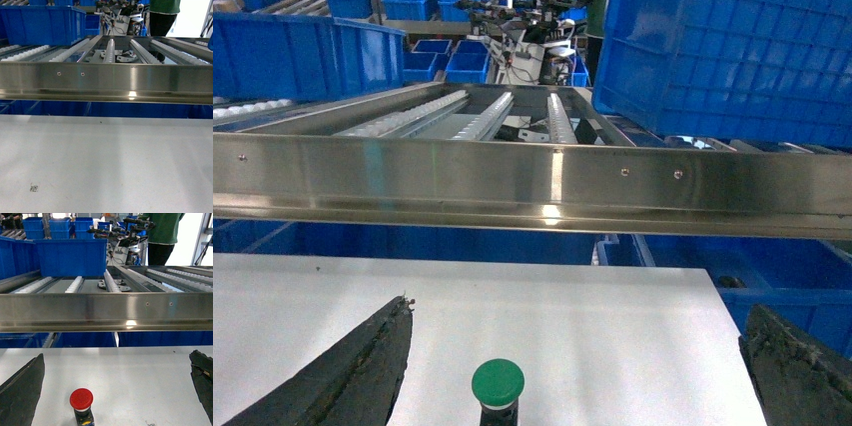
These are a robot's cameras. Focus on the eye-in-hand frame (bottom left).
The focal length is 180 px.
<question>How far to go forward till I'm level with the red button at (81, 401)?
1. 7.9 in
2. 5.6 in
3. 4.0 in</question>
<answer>3.</answer>
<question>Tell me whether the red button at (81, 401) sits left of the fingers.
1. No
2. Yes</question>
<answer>2.</answer>
